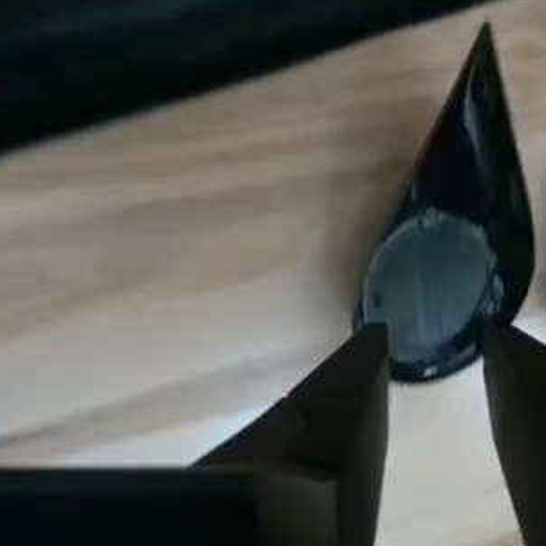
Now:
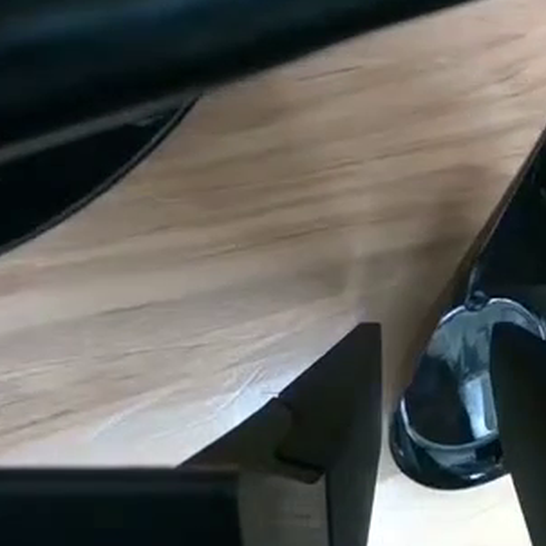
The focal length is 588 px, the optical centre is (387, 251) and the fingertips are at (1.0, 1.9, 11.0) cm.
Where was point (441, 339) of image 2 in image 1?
[389, 241]
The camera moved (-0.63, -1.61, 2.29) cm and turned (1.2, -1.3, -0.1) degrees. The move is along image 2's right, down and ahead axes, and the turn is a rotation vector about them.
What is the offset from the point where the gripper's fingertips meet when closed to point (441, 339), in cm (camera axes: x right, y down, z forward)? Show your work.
In image 1: (389, 241)
Lens distortion: small
Without the rotation = (389, 241) rotated by (-1.2, 1.3, 0.1) degrees = (402, 253)
Parallax in y = 253 - 339 = -86 px
Pixels from centre = 253 - 251 = 2 px
Depth = (focal length * move down - pixels from centre * move ahead) / parallax = (588 * (-1.61) - 2 * 2.29) / (-86) = (-946.68 - 4.58) / (-86) = -951.26 / (-86) = 11.1 cm
Right of the camera = (x - centre x) * depth / focal length = (441 - 387) * 11.1 / 588 = 1.0 cm
Down from the camera = (y - centre y) * depth / focal length = (339 - 251) * 11.1 / 588 = 1.7 cm
Offset = (right, down, depth) - fingertips = (1.0, 1.7, 11.1) - (1.0, 1.9, 11.0) = (0.0, -0.2, 0.1) cm
Between the fingers? yes
